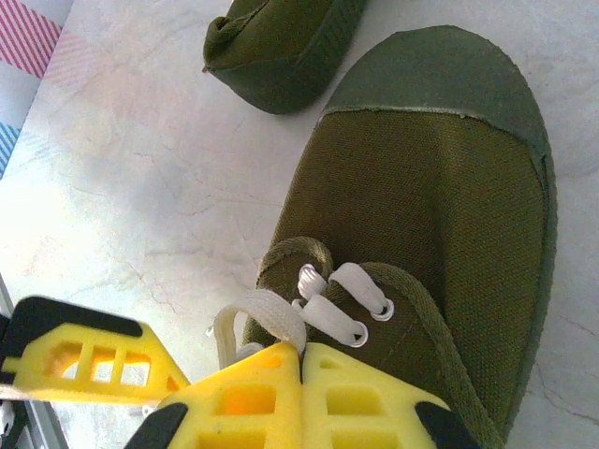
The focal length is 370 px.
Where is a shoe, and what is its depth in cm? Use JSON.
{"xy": [277, 50], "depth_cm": 17.5}
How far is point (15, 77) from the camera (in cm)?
55.5
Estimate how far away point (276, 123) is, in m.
0.228
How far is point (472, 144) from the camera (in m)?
0.118
